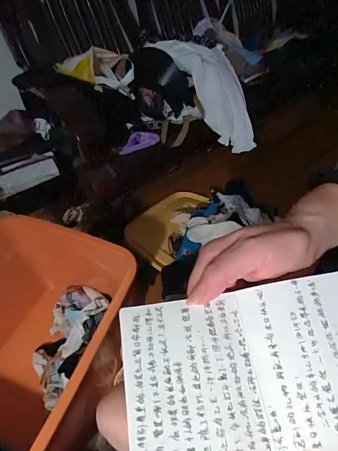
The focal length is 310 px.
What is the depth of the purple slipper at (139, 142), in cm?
113.6
